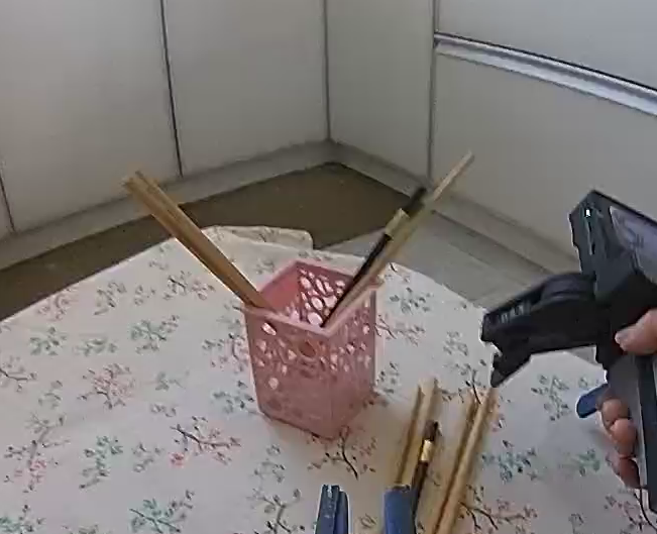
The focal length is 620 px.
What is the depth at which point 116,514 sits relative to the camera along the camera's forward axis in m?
0.379

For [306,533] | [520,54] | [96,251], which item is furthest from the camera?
[96,251]

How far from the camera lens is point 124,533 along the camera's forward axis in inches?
14.35

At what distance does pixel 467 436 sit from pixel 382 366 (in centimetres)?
10.4

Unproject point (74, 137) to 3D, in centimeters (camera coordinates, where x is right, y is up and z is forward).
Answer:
(-52.6, 27.9, 120.3)

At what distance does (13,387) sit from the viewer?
49.5 cm

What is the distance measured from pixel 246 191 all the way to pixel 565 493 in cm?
120.6

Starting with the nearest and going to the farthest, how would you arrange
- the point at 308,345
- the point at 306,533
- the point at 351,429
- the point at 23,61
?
the point at 306,533 < the point at 308,345 < the point at 351,429 < the point at 23,61

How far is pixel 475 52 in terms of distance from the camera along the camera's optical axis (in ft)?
3.475

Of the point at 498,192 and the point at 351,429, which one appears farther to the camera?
the point at 498,192

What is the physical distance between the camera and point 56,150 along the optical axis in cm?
119.0

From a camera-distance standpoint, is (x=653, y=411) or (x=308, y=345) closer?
(x=653, y=411)

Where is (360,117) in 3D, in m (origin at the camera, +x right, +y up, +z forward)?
(0.072, 0.350, 1.426)

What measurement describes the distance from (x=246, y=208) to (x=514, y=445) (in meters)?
1.065

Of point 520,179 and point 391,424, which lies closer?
point 391,424

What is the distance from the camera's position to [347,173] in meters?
1.558

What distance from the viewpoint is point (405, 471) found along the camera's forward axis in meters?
0.402

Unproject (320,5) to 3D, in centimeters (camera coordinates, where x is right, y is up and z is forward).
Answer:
(-2.6, 62.0, 138.3)

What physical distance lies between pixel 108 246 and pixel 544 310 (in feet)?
3.683

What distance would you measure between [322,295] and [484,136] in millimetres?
763

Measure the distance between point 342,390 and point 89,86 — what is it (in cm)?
100.9

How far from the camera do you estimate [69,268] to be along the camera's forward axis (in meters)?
1.212

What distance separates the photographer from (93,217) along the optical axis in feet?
4.307
